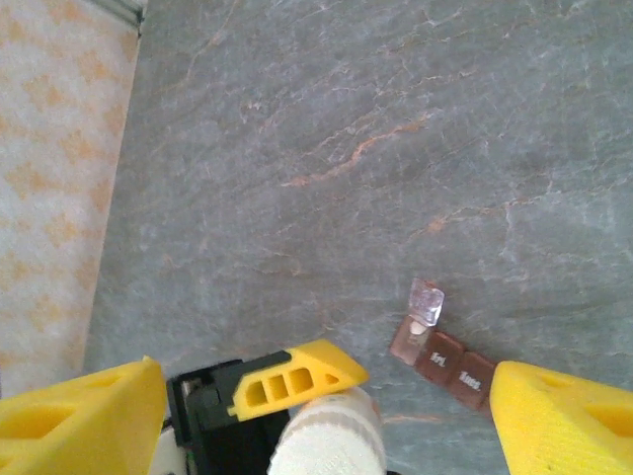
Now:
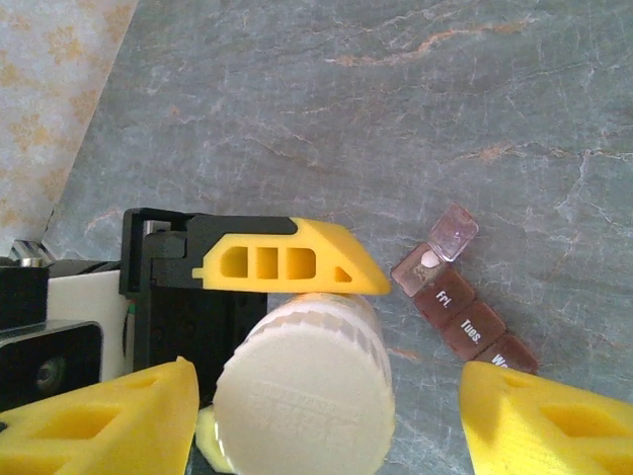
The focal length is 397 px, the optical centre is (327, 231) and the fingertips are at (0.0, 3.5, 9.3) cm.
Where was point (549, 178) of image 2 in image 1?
[487, 232]
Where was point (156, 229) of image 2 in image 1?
[192, 388]
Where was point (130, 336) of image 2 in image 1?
out of view
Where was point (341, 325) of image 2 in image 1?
[340, 418]
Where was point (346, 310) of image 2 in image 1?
[340, 405]
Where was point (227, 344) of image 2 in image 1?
[266, 457]
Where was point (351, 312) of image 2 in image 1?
[343, 405]
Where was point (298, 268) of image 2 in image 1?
[300, 384]
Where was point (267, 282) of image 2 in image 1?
[283, 400]
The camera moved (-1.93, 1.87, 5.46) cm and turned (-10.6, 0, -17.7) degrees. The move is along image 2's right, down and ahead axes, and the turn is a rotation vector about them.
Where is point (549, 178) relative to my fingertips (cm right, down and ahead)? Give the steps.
Match in image 1: (487, 232)
Lens distortion: small
Without the rotation = (487, 232) rotated by (10.6, 0, 17.7) degrees = (491, 208)
Parallax in x = 491 − 549 = -58 px
Pixels from centre = 491 − 327 = 164 px
Depth = (focal length × move right − pixels from centre × move ahead) ÷ parallax = (397 × (-1.93) − 164 × 5.46) ÷ (-58) = (-766.21 − 895.44) ÷ (-58) = -1661.65 ÷ (-58) = 28.6 cm
Right of the camera ≈ 16.2 cm
Down from the camera ≈ -3.8 cm
Offset = (right, down, depth) − fingertips = (16.2, -3.8, 28.6) − (0.0, 3.5, 9.3) = (16.2, -7.3, 19.3) cm
Between the fingers? no
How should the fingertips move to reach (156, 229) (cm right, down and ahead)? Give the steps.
Match in image 1: (192, 388)
Lens distortion: small
Without the rotation = (192, 388) rotated by (10.6, 0, 17.7) degrees = (169, 264)
Parallax in y = 264 − 229 = 35 px
Pixels from centre = 264 − 231 = 33 px
Depth = (focal length × move down − pixels from centre × move ahead) ÷ parallax = (397 × 1.87 − 33 × 5.46) ÷ 35 = (742.39 − 180.18) ÷ 35 = 562.21 ÷ 35 = 16.1 cm
Right of the camera = (x − centre x) × depth ÷ focal length = (156 − 327) × 16.1 ÷ 397 = -6.9 cm
Down from the camera = (y − centre y) × depth ÷ focal length = (229 − 231) × 16.1 ÷ 397 = -0.1 cm
Offset = (right, down, depth) − fingertips = (-6.9, -0.1, 16.1) − (0.0, 3.5, 9.3) = (-6.9, -3.6, 6.8) cm
Between the fingers? no
